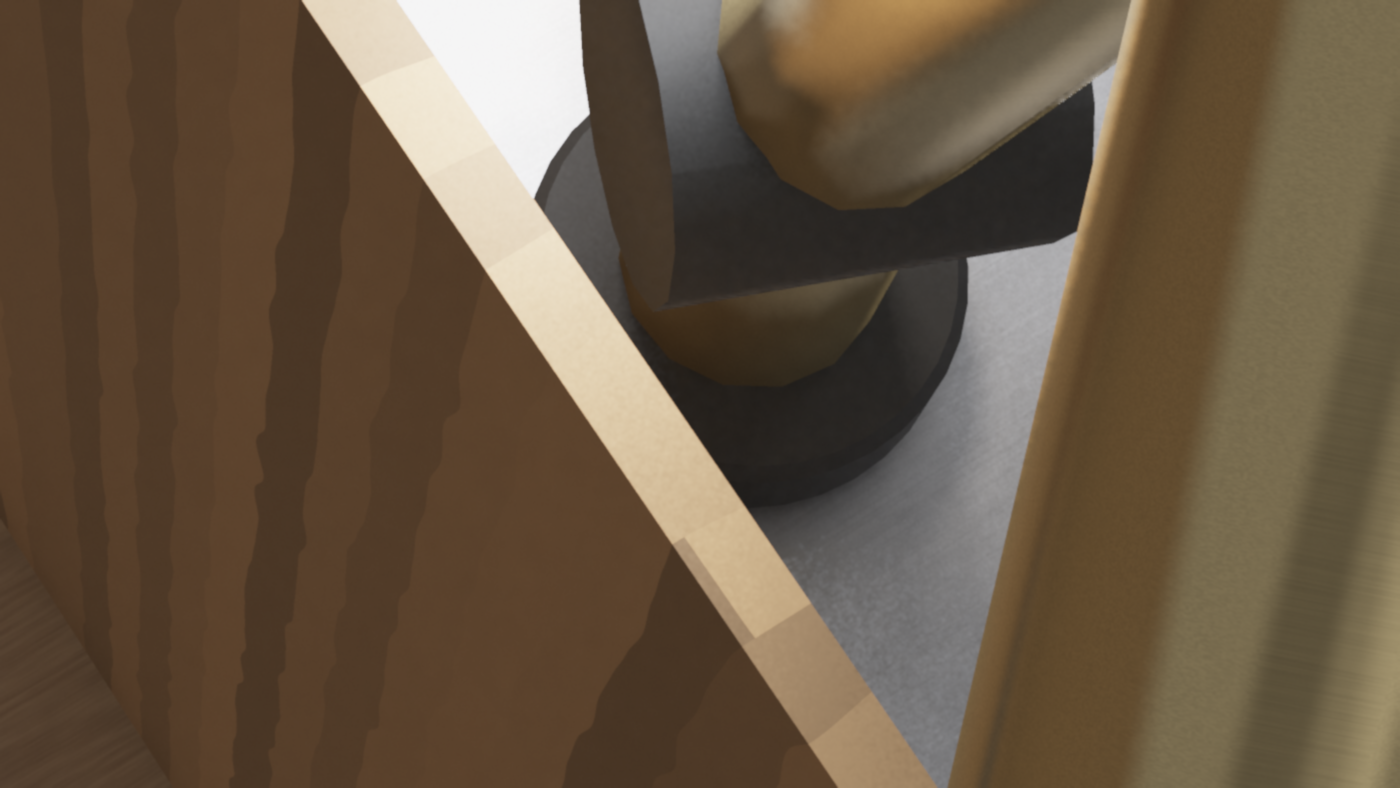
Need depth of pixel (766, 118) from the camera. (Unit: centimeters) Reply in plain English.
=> Close to 90.2 centimetres.
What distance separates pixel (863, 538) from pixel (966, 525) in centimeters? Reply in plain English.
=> Best guess: 3.2 centimetres.
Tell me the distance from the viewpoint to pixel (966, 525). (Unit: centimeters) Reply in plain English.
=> 113.0 centimetres from the camera.
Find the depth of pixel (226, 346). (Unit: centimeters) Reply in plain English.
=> I'd say 122.7 centimetres.
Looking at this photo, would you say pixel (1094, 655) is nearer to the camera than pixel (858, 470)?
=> yes
